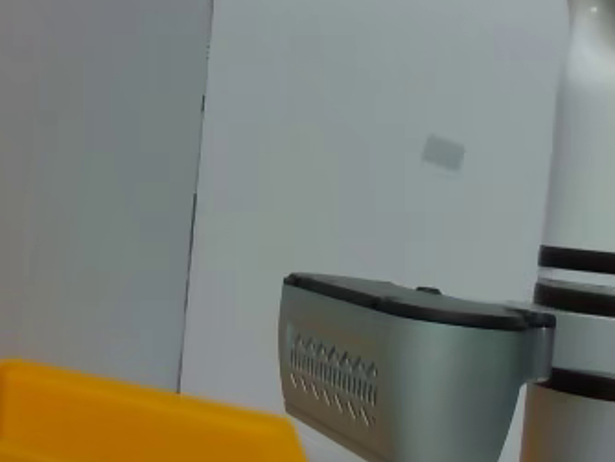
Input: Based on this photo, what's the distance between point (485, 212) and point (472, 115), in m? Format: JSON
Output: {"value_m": 0.073}
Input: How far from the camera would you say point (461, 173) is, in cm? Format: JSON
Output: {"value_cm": 84.3}
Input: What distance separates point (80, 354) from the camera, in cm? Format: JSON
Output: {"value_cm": 74.3}
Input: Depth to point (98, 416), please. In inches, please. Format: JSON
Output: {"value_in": 23.5}
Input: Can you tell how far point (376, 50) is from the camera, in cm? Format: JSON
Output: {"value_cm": 85.2}
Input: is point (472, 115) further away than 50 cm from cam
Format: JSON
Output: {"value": true}
